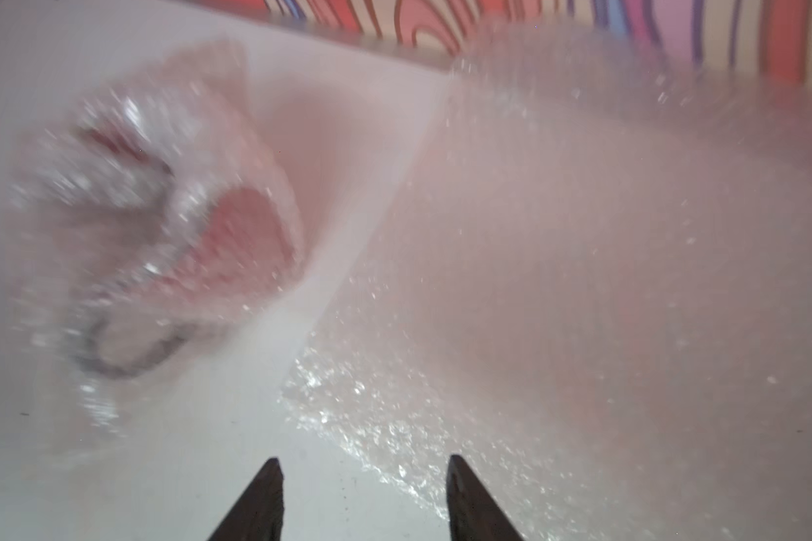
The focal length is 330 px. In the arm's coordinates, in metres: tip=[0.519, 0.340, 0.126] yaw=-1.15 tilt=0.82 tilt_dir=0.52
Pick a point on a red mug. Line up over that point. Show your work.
Red mug: at (243, 232)
Going straight down, the gripper lands at: (388, 447)
Offset right in the image ≈ -0.066 m
Offset up in the image ≈ 0.093 m
Image right, in the arm's axes = (cos(yaw), sin(yaw)) = (cos(-1.15), sin(-1.15)) = (0.408, -0.913)
Image up, in the arm's axes = (-sin(yaw), cos(yaw)) = (0.913, 0.408)
Move = offset right × image right + offset up × image up = -0.066 × (0.408, -0.913) + 0.093 × (0.913, 0.408) = (0.058, 0.098) m
Target = tip + move = (0.519, 0.340) + (0.058, 0.098) = (0.577, 0.438) m
Distance to move = √(0.058² + 0.098²) = 0.114 m
Lined up to begin with (within 0.02 m)? 0.114 ≥ 0.02, so no
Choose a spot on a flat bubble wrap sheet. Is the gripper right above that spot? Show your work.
Flat bubble wrap sheet: at (600, 274)
Going straight down, the gripper lands at: (388, 447)
Offset right in the image ≈ 0.132 m
Offset up in the image ≈ 0.094 m
Image right, in the arm's axes = (cos(yaw), sin(yaw)) = (cos(-1.15), sin(-1.15)) = (0.408, -0.913)
Image up, in the arm's axes = (-sin(yaw), cos(yaw)) = (0.913, 0.408)
Move = offset right × image right + offset up × image up = 0.132 × (0.408, -0.913) + 0.094 × (0.913, 0.408) = (0.140, -0.082) m
Target = tip + move = (0.519, 0.340) + (0.140, -0.082) = (0.659, 0.258) m
Distance to move = √(0.140² + (-0.082)²) = 0.162 m
Lined up (within 0.02 m)? 0.162 ≥ 0.02, so no
